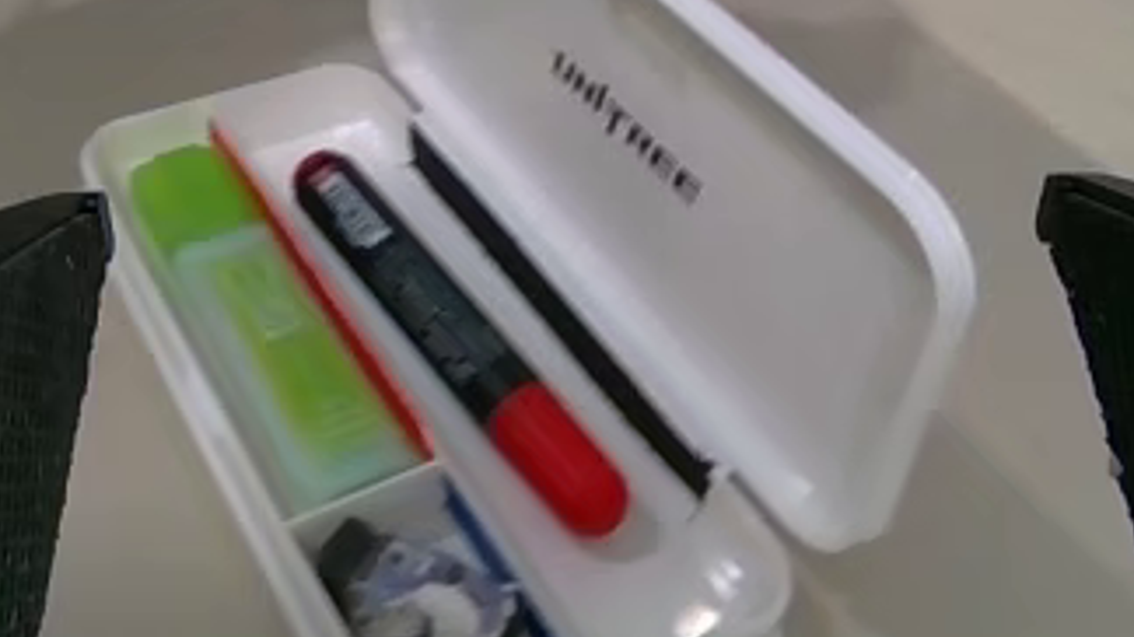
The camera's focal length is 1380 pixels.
(1) Which side of the lime-green highlighter near (316,411), right or left, should a spoon go if it must sit between the lime-green highlighter near (316,411) and the red marker near (533,428) in the picture?
Solution: right
(2) On a mirror-reversed display of this view, which side of the red marker near (533,428) would the lime-green highlighter near (316,411) show up on, right or left?
Solution: right
